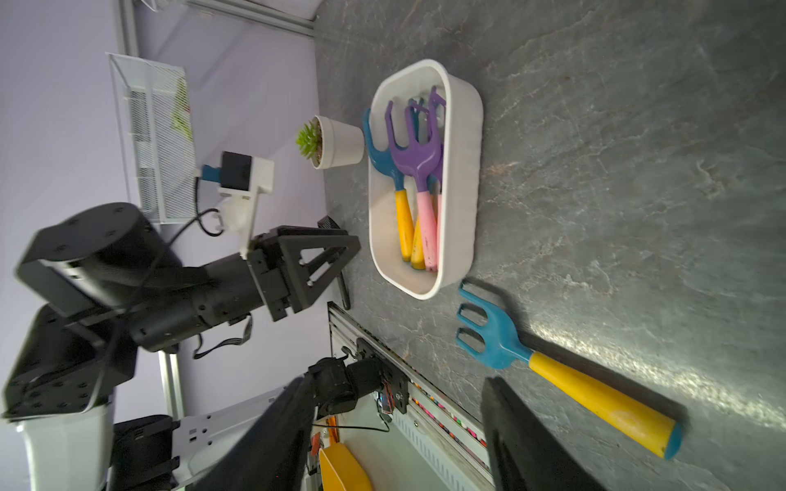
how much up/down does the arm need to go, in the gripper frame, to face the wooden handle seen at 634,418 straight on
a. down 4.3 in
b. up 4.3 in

a

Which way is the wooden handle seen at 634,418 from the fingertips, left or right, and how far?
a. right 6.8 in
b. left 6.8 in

a

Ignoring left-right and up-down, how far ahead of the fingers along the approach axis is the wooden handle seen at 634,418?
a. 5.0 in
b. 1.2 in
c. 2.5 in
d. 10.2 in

c

